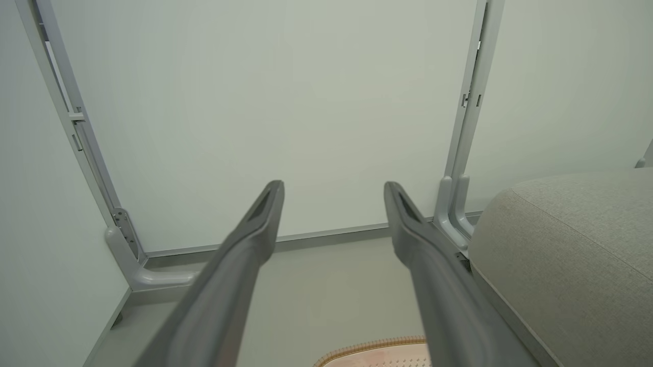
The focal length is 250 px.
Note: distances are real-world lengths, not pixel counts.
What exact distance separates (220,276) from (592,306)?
0.557 metres

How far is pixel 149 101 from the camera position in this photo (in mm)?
559

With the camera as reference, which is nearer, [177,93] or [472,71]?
[177,93]

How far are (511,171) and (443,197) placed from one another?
27.4 cm

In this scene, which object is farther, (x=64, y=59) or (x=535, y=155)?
(x=535, y=155)

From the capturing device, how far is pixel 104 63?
1.668 ft

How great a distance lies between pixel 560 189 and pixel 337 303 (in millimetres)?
573

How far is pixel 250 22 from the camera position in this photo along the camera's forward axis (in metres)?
0.536

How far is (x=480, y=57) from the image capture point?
2.218 ft

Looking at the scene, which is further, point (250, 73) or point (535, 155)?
point (535, 155)

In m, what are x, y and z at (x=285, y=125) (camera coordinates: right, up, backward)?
(-0.104, 0.131, -0.647)

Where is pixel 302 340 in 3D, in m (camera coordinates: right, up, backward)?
(-0.055, -0.382, -0.573)

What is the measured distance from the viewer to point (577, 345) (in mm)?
379

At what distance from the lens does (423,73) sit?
66.2cm

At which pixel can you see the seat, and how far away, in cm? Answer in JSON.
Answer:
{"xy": [576, 245], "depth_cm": 40.3}

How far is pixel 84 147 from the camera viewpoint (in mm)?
546

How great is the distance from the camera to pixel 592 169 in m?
0.942

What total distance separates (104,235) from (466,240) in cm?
96.8
